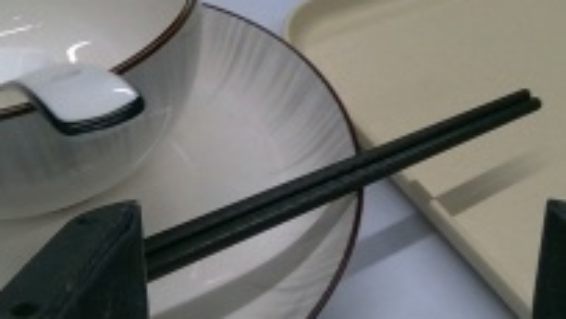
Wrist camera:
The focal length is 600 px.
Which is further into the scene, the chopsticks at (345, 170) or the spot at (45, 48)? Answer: The spot at (45, 48) is further away.
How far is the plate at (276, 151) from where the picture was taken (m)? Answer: Somewhere near 0.213 m.
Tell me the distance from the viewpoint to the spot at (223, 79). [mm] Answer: About 234 mm from the camera.
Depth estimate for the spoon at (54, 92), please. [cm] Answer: About 11.7 cm from the camera.
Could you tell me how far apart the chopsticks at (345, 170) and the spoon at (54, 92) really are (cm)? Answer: About 8.3 cm, straight-line.
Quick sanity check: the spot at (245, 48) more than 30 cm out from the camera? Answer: no
